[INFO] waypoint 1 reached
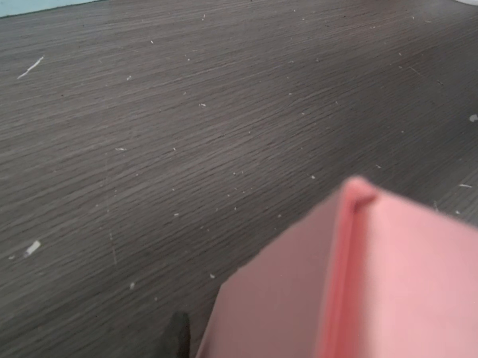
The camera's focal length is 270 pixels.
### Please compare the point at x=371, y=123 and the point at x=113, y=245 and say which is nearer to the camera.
point at x=113, y=245

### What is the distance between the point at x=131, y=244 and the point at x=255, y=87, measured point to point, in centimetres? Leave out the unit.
13.5

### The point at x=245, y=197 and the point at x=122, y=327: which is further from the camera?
point at x=245, y=197

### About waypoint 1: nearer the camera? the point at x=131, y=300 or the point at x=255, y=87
point at x=131, y=300

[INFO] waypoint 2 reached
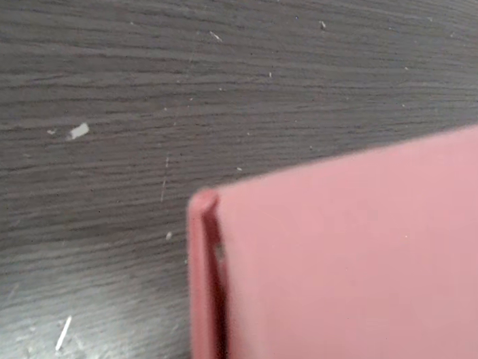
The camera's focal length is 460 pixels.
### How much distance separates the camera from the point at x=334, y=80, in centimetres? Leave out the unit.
21.3

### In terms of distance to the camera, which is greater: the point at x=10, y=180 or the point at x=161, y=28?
point at x=161, y=28

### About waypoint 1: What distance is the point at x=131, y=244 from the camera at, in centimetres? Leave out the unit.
12.3

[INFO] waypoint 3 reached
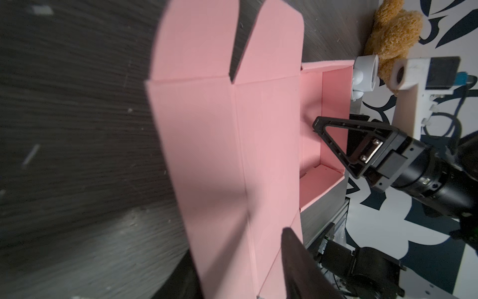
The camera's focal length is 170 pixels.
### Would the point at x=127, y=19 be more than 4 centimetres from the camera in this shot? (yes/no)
Yes

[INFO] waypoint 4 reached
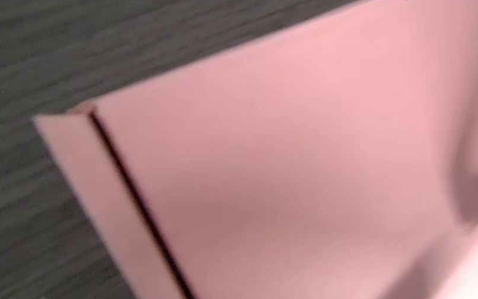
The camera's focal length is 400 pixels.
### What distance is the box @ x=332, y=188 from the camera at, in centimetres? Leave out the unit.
8.9

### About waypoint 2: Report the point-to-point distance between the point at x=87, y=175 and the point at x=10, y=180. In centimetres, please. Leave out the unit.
2.2

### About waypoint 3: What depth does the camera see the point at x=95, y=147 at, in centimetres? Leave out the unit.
8.8

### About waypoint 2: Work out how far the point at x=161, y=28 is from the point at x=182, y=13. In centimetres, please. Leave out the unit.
1.0

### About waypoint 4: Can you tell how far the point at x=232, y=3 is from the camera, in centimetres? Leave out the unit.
12.6

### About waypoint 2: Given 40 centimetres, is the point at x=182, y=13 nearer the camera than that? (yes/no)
Yes

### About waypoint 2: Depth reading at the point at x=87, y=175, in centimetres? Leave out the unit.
14.6

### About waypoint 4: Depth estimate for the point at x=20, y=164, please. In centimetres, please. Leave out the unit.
11.4

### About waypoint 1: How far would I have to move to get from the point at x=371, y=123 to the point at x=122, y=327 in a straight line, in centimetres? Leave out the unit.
20.0

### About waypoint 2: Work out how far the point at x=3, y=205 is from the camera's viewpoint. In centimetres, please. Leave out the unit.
13.2

